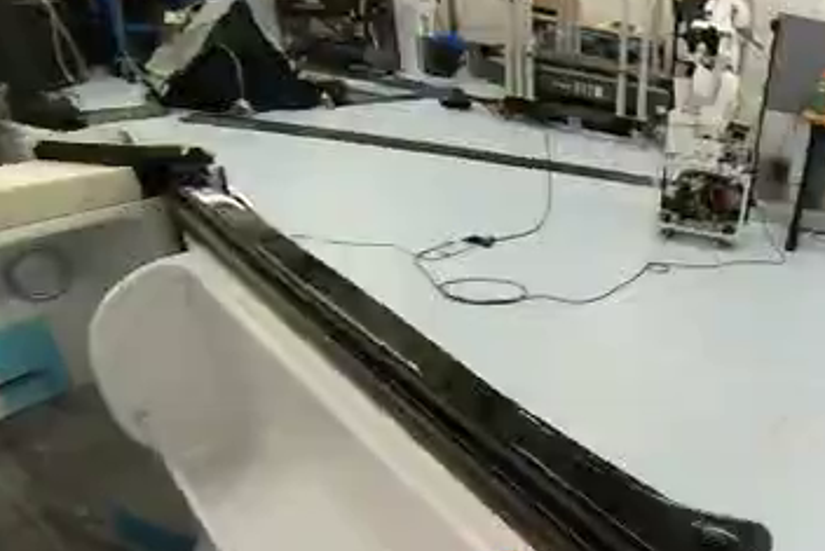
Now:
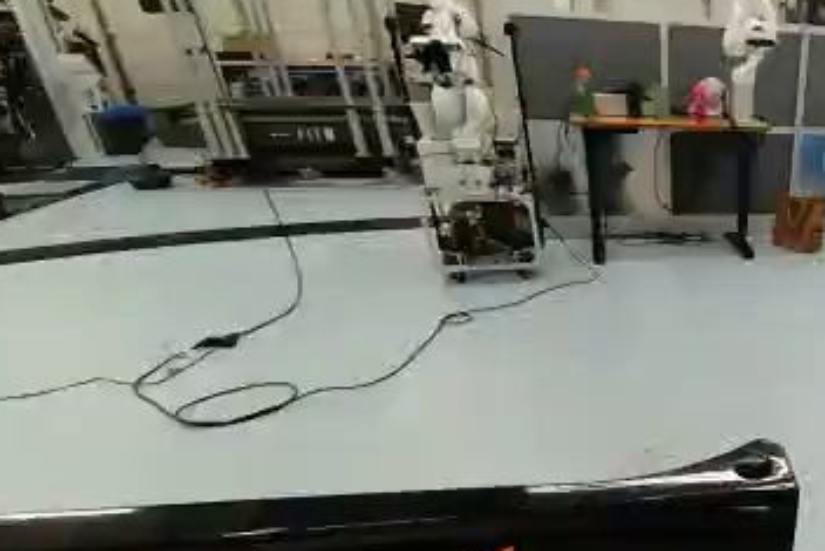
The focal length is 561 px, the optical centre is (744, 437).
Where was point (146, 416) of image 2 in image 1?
[419, 281]
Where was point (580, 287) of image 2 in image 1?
[767, 266]
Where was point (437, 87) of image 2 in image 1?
[700, 68]
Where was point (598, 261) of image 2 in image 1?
[789, 248]
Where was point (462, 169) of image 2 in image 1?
[700, 142]
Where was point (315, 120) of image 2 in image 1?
[591, 78]
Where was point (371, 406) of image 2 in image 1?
[575, 319]
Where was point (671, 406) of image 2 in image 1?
[817, 389]
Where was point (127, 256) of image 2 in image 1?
[427, 158]
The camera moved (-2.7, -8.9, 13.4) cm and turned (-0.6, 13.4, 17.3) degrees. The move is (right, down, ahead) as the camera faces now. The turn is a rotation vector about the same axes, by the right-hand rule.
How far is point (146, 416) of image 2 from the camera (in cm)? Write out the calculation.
Match in image 1: (419, 281)
Lens distortion: too large to triangulate
Depth by eye ≈ 173.4 cm
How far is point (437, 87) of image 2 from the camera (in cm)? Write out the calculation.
Match in image 1: (700, 68)
Lens distortion: small
Corrected for the turn = (700, 68) rotated by (0.6, -13.4, -17.3) degrees = (444, 85)
Disparity in x = 444 - 437 = 7 px, too small to triangulate
Depth by eye ≈ 233.4 cm
